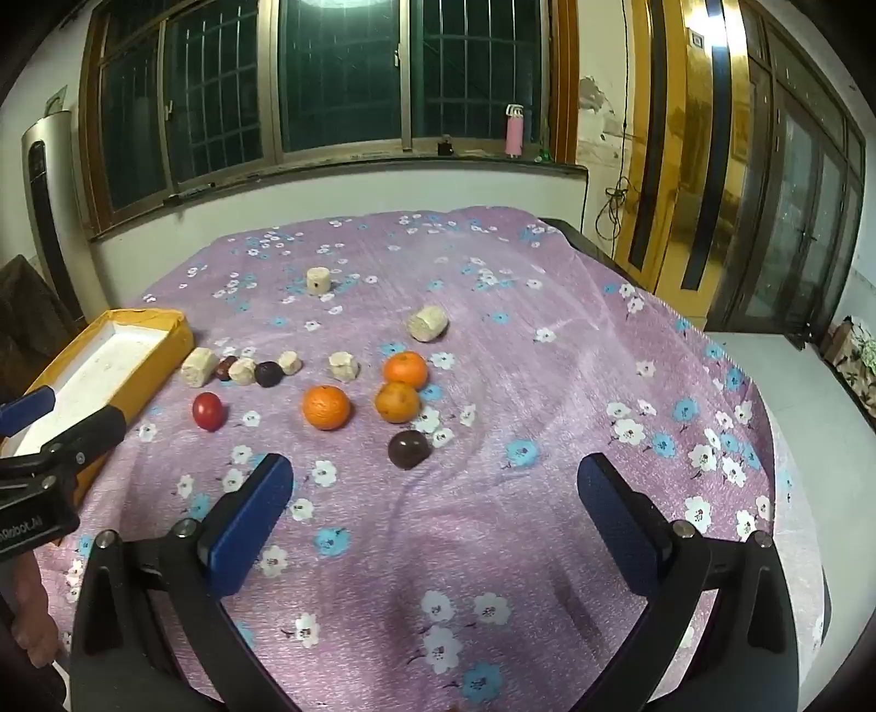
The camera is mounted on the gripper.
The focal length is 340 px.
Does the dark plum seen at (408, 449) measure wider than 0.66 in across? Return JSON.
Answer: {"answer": true}
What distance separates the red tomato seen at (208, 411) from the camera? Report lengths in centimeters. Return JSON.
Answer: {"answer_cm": 22.3}
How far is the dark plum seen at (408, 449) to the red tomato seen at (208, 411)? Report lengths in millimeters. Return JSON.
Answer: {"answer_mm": 165}
